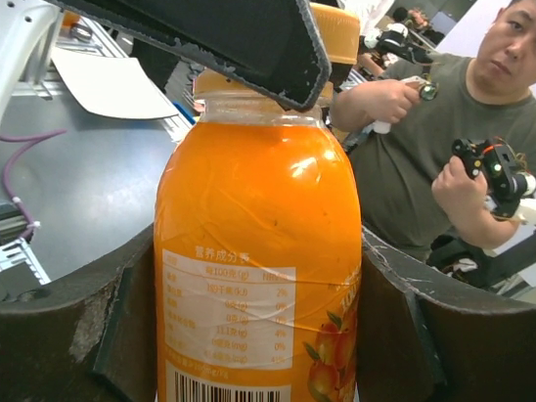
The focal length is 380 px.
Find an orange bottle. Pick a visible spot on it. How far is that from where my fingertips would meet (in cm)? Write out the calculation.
Where the fingertips would meet: at (257, 223), depth ≈ 14.9 cm
Orange bottle: at (257, 224), depth ≈ 8.6 cm
Forward = object depth - fingertip depth = 8.6 - 14.9 = -6.3 cm
Right of the fingertips ≈ 0.1 cm
Down from the fingertips ≈ -0.7 cm
Total distance = √(forward² + right² + down²) = √((-6.3)² + 0.1² + (-0.7)²) = 6.3 cm
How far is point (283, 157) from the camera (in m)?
0.090
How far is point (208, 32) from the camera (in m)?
0.083
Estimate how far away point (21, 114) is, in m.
0.629
